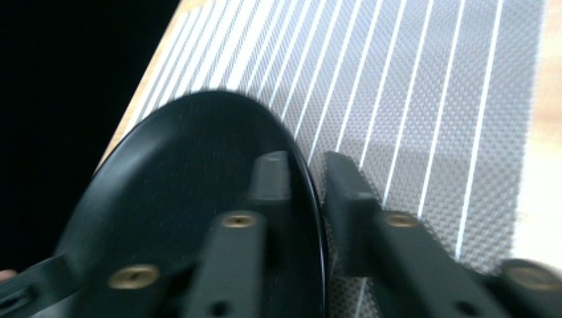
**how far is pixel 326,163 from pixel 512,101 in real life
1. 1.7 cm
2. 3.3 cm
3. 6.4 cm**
3

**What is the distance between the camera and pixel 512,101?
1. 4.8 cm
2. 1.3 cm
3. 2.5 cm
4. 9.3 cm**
4

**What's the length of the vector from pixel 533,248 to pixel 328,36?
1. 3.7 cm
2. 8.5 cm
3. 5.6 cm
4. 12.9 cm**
4

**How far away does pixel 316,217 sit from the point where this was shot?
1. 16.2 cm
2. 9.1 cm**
2

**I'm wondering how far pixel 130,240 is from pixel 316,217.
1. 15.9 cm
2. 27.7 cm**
1

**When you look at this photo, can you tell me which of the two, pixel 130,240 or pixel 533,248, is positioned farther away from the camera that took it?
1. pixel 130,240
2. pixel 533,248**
1

